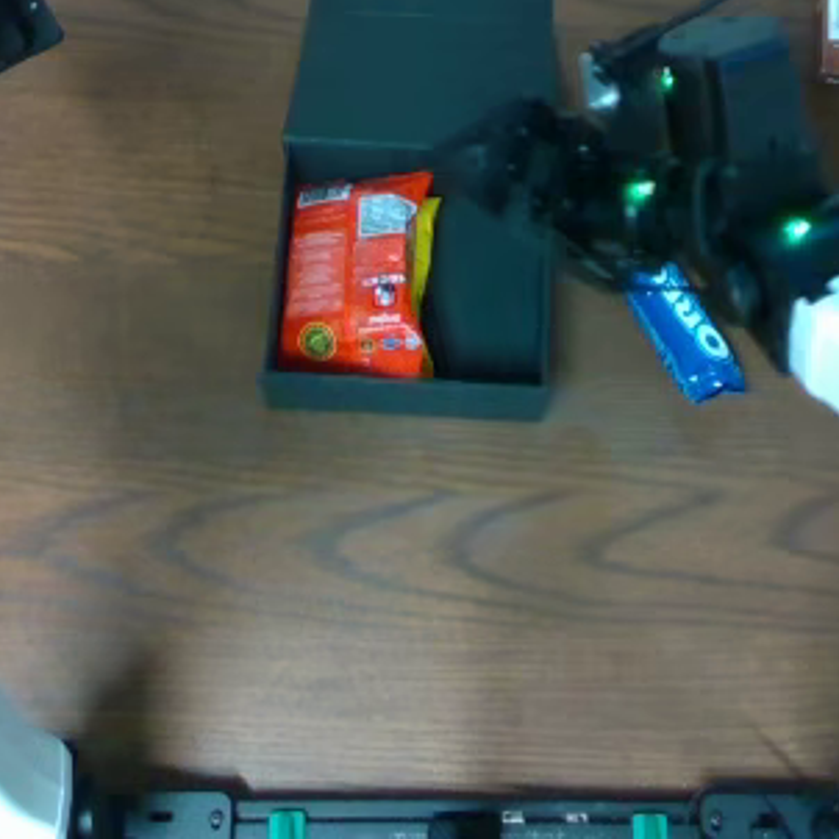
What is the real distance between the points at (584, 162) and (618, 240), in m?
0.046
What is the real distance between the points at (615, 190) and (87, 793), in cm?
43.9
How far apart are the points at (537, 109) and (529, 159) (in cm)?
2.7
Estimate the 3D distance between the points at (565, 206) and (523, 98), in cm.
6.2
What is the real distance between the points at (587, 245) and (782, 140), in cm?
13.7
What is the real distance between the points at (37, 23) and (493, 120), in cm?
24.8
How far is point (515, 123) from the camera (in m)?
0.676
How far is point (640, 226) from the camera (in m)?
0.667
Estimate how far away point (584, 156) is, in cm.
68.4
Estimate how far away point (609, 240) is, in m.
0.686
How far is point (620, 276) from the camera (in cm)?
73.0
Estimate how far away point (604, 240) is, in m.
0.689
